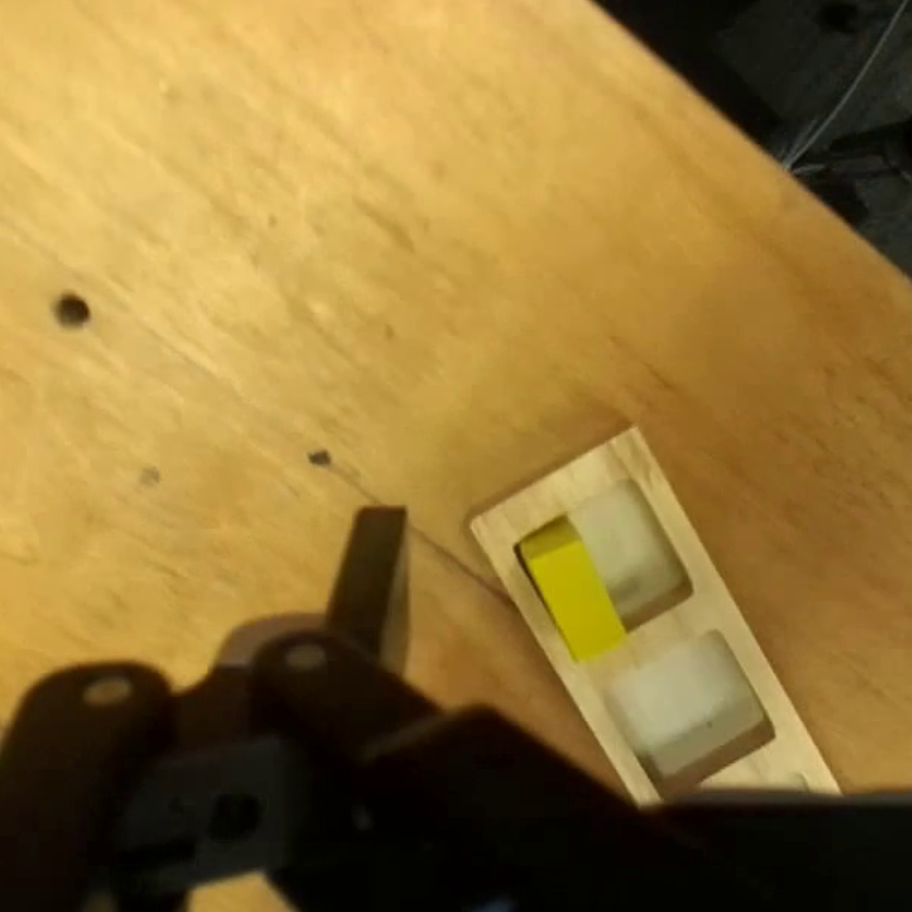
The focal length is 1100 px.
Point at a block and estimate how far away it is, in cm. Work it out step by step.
Location: (573, 592)
Edges: (539, 530), (605, 653)
Size in the image = √((605 - 539)² + (653 - 530)²) = 140 px
Physical size ≈ 3.9 cm
Depth = focal length × physical size / size in the image = 1100 × 3.9 / 140 = 30.6 cm
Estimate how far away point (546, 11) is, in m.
0.293
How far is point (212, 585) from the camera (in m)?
0.311
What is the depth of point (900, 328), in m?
0.313
